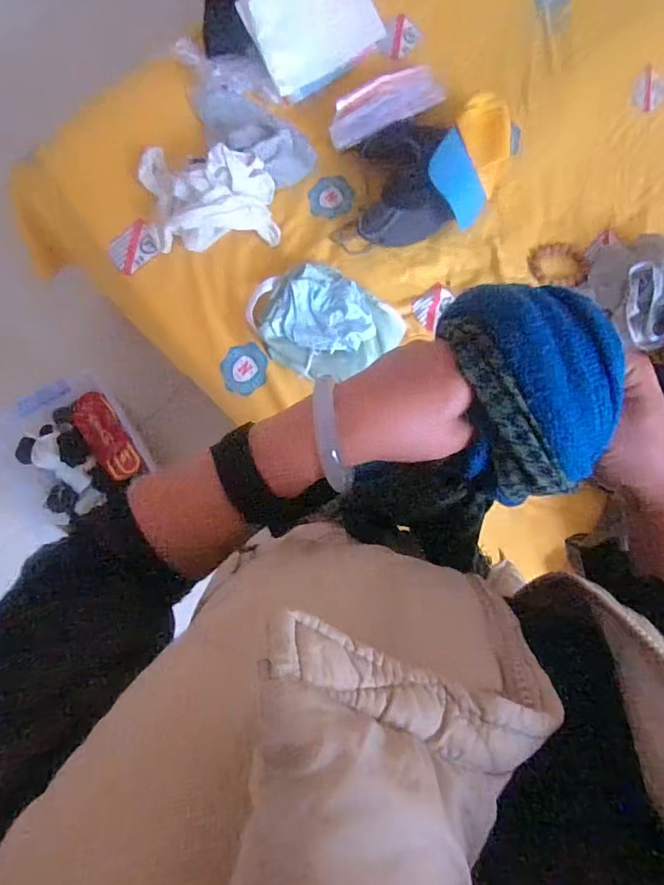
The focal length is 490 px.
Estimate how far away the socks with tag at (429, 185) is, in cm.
86.1
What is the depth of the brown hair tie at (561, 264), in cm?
90.0
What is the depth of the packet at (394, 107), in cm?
87.4
